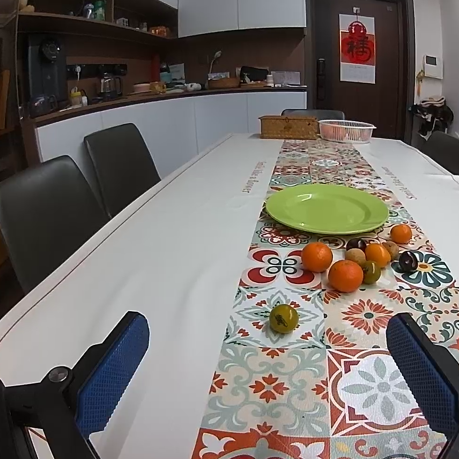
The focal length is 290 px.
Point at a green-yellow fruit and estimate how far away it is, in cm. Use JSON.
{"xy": [285, 318], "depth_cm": 26.5}
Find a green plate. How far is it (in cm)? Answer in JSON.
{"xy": [316, 208], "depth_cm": 53.1}
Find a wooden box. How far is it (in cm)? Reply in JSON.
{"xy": [274, 126], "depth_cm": 123.6}
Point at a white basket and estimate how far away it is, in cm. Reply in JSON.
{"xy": [337, 130], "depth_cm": 118.9}
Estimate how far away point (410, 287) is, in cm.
32.8
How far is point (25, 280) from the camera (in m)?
0.578
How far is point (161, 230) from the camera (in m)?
0.481
